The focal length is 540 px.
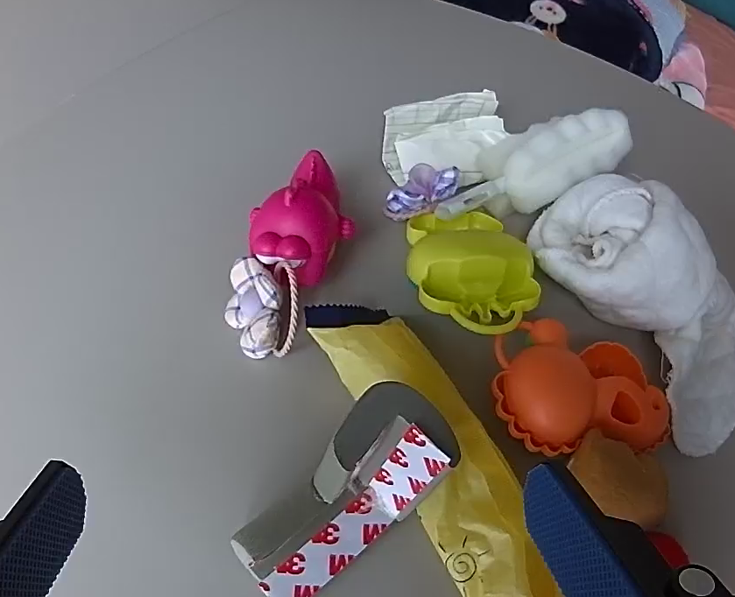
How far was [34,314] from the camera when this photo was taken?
22.2 cm

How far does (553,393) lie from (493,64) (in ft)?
0.963

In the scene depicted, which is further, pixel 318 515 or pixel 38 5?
pixel 38 5

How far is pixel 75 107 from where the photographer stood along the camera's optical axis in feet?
1.095

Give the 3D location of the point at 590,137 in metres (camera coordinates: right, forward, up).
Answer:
(0.112, 0.244, 0.080)

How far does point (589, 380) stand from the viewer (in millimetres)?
187

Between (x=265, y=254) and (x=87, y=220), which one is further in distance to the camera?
(x=87, y=220)

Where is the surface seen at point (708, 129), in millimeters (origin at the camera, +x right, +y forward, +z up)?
(282, 364, 140)

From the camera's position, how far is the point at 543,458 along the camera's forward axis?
0.641 ft

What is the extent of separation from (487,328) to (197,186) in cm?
17.4

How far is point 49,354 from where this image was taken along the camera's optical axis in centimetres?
21.0

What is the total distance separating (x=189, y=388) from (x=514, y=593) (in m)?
0.143

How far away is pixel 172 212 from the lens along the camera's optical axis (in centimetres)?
26.6

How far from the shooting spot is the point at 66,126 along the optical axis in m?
0.319

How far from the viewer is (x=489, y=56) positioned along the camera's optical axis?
0.391m

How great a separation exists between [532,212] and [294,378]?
15.5 centimetres

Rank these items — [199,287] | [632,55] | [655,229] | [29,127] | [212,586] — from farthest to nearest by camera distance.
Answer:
[632,55]
[29,127]
[199,287]
[655,229]
[212,586]

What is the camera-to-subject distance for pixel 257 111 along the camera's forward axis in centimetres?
32.6

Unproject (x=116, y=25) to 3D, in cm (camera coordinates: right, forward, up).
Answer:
(-18.7, 34.9, 21.6)

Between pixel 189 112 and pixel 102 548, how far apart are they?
0.881 ft

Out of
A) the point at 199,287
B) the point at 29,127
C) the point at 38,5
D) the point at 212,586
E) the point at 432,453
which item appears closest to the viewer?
the point at 432,453

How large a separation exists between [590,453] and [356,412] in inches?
3.50

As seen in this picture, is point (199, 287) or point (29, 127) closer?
point (199, 287)
